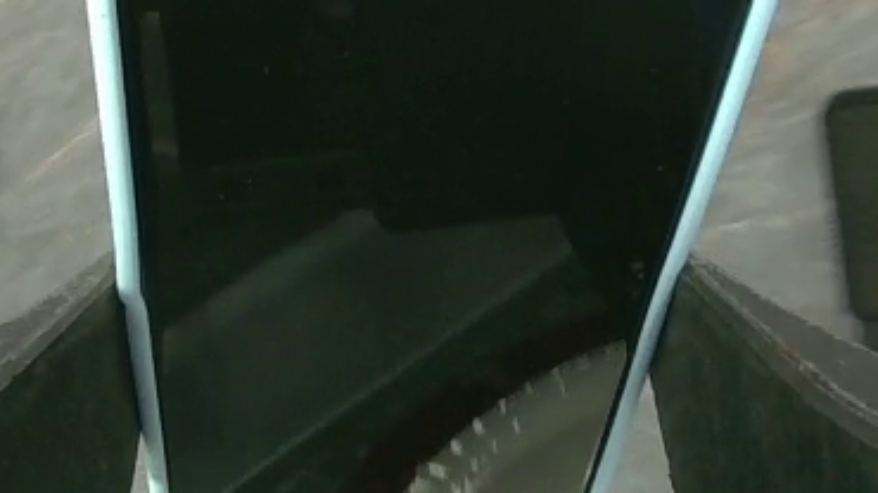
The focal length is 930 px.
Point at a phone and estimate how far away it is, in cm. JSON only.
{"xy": [428, 55], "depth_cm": 10.2}
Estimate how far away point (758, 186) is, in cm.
36.1
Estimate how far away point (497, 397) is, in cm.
13.4
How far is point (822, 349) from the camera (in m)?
0.10
